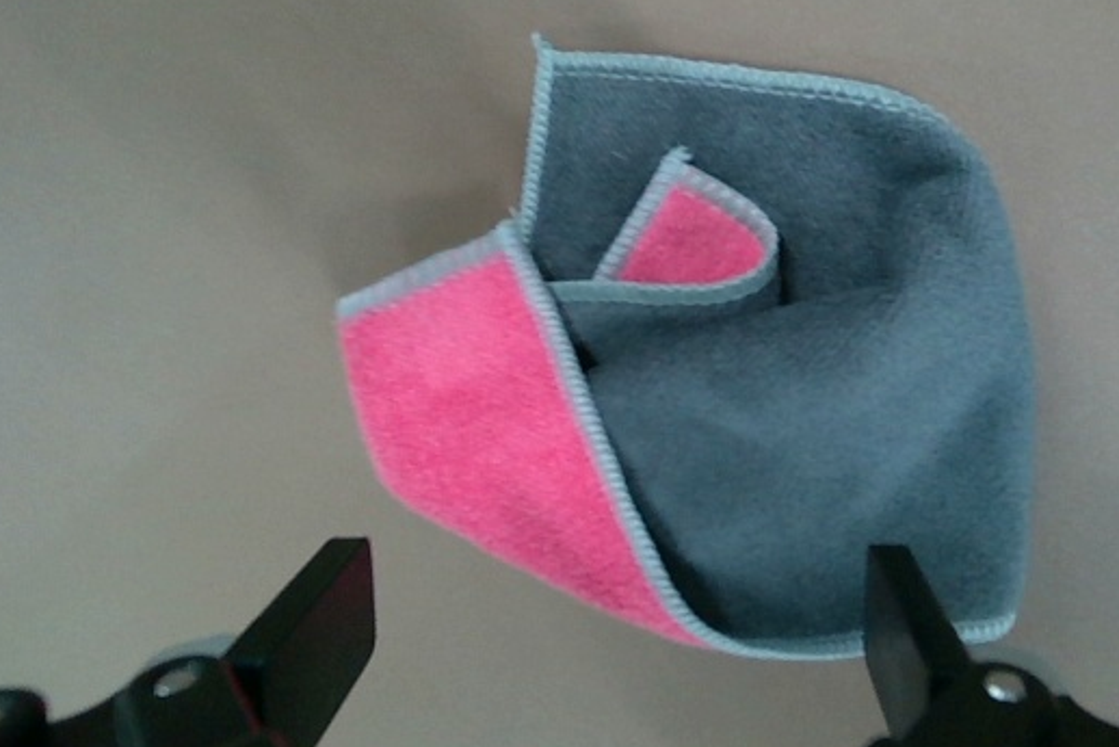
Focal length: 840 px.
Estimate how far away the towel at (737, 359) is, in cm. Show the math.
True size ≈ 18.3 cm
Edge pixels: (338, 309), (1032, 397)
Apparent size = sqrt((1032 - 338)^2 + (397 - 309)^2) = 700 px
Depth = focal length * true size / apparent size = 840 * 18.3 / 700 = 22.0 cm
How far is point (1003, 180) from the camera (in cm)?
21.3
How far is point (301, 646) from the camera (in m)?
0.121
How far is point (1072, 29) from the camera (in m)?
0.201
